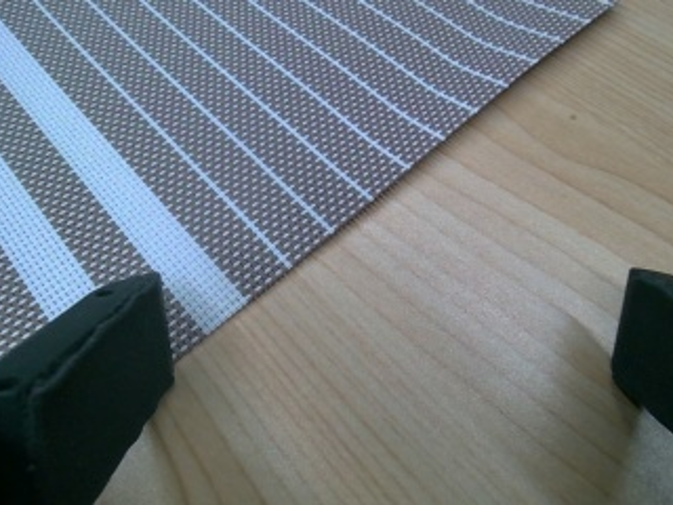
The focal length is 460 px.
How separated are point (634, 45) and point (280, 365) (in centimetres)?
13.8

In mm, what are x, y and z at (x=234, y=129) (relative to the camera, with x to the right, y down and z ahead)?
(-27, -33, 122)

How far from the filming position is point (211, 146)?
0.392 ft

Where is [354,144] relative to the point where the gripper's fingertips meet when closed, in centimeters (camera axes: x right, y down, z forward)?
(-0.8, -3.7, 0.7)

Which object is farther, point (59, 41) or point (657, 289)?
point (59, 41)

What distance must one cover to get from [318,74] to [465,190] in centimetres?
5.4

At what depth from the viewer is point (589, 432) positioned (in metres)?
0.088

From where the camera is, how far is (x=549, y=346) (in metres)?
0.096

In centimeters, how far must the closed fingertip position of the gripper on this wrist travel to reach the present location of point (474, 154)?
4.2

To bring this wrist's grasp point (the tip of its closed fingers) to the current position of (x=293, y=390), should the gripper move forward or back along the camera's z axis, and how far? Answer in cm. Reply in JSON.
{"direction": "back", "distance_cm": 1.9}

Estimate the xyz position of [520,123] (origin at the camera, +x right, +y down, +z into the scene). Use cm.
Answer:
(5.0, -3.5, 12.2)

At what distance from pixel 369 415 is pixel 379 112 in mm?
78

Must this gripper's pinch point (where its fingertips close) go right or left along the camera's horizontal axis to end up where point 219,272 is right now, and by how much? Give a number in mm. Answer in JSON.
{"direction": "left", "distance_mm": 39}

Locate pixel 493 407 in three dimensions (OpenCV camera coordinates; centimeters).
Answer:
(3.2, 3.1, 9.1)

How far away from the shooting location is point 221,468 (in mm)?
87

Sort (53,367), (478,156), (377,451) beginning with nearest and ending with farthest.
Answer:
(53,367) → (377,451) → (478,156)

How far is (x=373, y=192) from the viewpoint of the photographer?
0.113m

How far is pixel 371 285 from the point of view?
0.103 m

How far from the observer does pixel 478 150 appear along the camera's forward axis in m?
0.118

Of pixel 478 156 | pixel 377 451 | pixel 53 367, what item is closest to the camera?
pixel 53 367

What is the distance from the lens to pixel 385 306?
101 millimetres

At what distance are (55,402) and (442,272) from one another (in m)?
0.077

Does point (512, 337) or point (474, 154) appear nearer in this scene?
point (512, 337)

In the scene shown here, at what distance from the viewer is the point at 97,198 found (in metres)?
0.113

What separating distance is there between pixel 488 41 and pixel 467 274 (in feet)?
0.251

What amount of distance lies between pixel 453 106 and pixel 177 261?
0.082 m

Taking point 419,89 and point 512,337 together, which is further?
point 419,89
